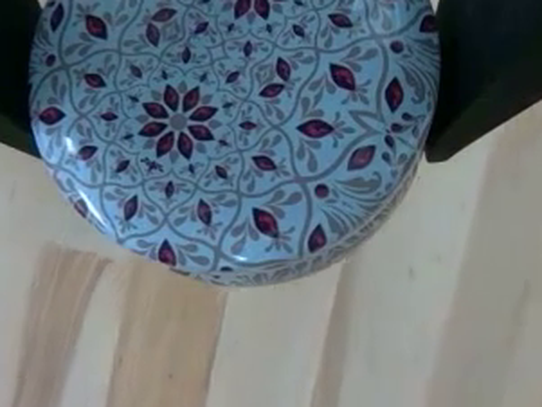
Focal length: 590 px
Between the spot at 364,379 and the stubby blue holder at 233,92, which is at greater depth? The spot at 364,379
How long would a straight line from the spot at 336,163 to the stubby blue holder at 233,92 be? 2 cm
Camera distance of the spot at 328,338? 24 cm
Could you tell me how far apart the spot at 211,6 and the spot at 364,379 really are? 19 cm
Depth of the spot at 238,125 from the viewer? 8 cm
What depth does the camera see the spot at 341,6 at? 9 cm
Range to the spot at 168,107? 8 cm
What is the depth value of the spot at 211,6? 9 cm
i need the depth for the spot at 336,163 8 cm
